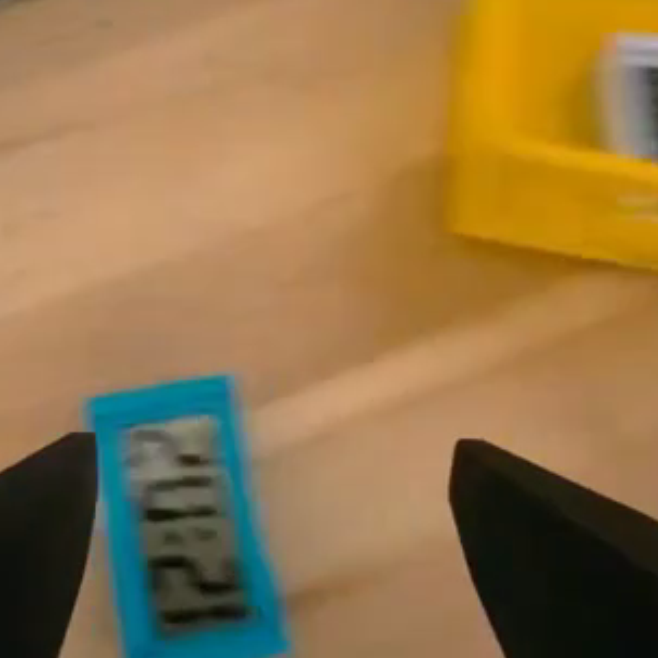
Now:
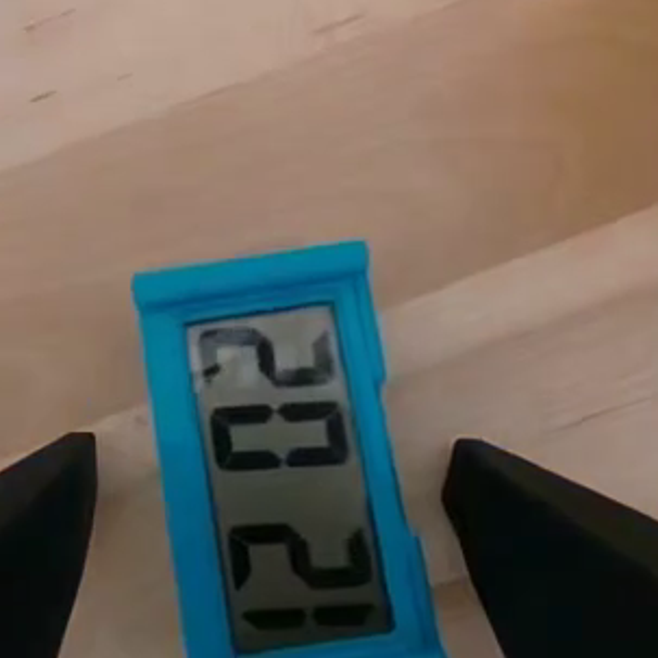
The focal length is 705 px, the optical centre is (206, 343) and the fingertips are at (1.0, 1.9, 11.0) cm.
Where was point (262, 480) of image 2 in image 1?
[171, 527]
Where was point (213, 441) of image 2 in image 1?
[141, 503]
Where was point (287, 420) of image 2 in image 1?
[187, 488]
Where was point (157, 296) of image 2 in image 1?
[103, 410]
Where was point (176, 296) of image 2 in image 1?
[115, 410]
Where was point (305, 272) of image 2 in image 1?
[191, 397]
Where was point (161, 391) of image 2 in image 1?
[108, 471]
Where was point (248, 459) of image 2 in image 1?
[163, 513]
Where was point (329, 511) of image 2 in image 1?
[213, 546]
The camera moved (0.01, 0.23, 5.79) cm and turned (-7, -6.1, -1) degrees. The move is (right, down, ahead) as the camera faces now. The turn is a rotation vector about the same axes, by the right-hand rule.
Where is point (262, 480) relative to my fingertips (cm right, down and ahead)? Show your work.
In image 1: (171, 527)
Lens distortion: small
Corrected for the turn = (171, 527) rotated by (7, 6.1, 1) degrees = (244, 437)
Disparity in y = 437 - 480 = -43 px
Pixels from centre = 437 - 343 = 94 px
Depth = (focal length * move down - pixels from centre * move ahead) / disparity = (705 * 0.23 - 94 * 5.79) / (-43) = (162.15 - 544.26) / (-43) = -382.11 / (-43) = 8.9 cm
Right of the camera = (x - centre x) * depth / focal length = (262 - 206) * 8.9 / 705 = 0.7 cm
Down from the camera = (y - centre y) * depth / focal length = (480 - 343) * 8.9 / 705 = 1.7 cm
Offset = (right, down, depth) - fingertips = (0.7, 1.7, 8.9) - (1.0, 1.9, 11.0) = (-0.3, -0.2, -2.1) cm
Between the fingers? yes
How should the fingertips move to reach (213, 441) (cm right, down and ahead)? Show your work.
In image 1: (141, 503)
Lens distortion: small
Corrected for the turn = (141, 503) rotated by (7, 6.1, 1) degrees = (215, 413)
Disparity in y = 413 - 441 = -28 px
Pixels from centre = 413 - 343 = 70 px
Depth = (focal length * move down - pixels from centre * move ahead) / disparity = (705 * 0.23 - 70 * 5.79) / (-28) = (162.15 - 405.3) / (-28) = -243.15 / (-28) = 8.7 cm
Right of the camera = (x - centre x) * depth / focal length = (213 - 206) * 8.7 / 705 = 0.1 cm
Down from the camera = (y - centre y) * depth / focal length = (441 - 343) * 8.7 / 705 = 1.2 cm
Offset = (right, down, depth) - fingertips = (0.1, 1.2, 8.7) - (1.0, 1.9, 11.0) = (-0.9, -0.7, -2.3) cm
Between the fingers? maybe
